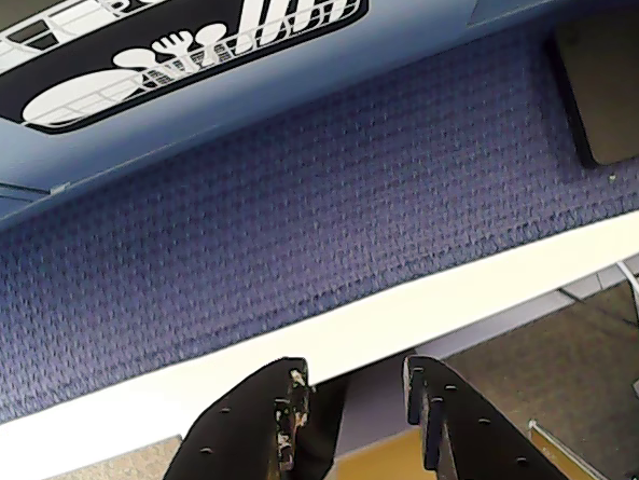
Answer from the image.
Tell me the distance from the viewpoint to the point at x=477, y=145. Tell me briefly.
Approximately 30.0 cm.
What is the depth value of the point at x=424, y=186? Tell me briefly.
Looks like 30.3 cm.
Give me the depth of the blue carpet strip at x=297, y=225. Tell me briefly.
Approximately 30.9 cm.
i need the depth for the point at x=566, y=161
Answer in a sentence.
I'd estimate 29.8 cm.
Compute the norm of the vector from the blue carpet strip at x=297, y=225 to the point at x=280, y=233. Tell me briefly.
0.8 cm
Can you tell how far the point at x=162, y=223 is from the camera? Answer in a sentence.
I'd say 31.4 cm.
Give the depth of the point at x=388, y=219 relative to the camera. Tell me briefly.
About 30.6 cm from the camera.
Give me the depth of the point at x=247, y=164. Tell me briefly.
Somewhere near 30.8 cm.
